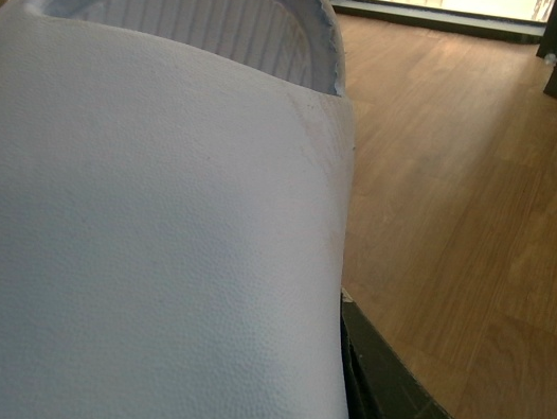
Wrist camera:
From where the picture was taken, the surface at (429, 362) is about 51.2 cm away.
The distance between the camera and the surface at (390, 283) comes out to 59.7 cm.
Comparing the surface at (510, 313) with the surface at (209, 100), the nearer to the camera is the surface at (209, 100).
The surface at (120, 73) appears at a camera distance of 6.7 cm.
In camera coordinates, the surface at (508, 100) has a depth of 95.7 cm.
